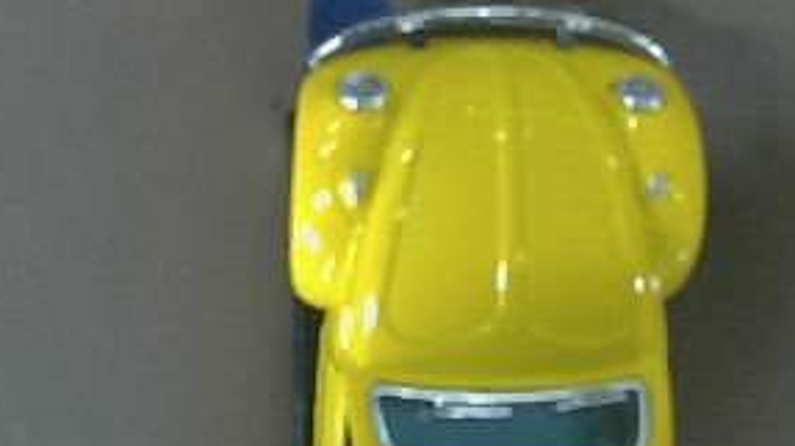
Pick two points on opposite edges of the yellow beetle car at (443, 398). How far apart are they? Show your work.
Real span: about 3.8 cm
Opposite edges: (314, 398), (668, 398)
Apparent span = 668 - 314 = 354 px
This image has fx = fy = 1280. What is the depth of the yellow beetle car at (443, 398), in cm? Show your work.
Depth = focal length * real span / apparent span = 1280 * 3.8 / 354 = 13.7 cm
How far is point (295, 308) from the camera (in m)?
0.163
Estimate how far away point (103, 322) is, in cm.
16.2
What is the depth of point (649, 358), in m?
0.134
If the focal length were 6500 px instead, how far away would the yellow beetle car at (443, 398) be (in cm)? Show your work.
Depth = focal length * real span / apparent span = 6500 * 3.8 / 354 = 69.8 cm
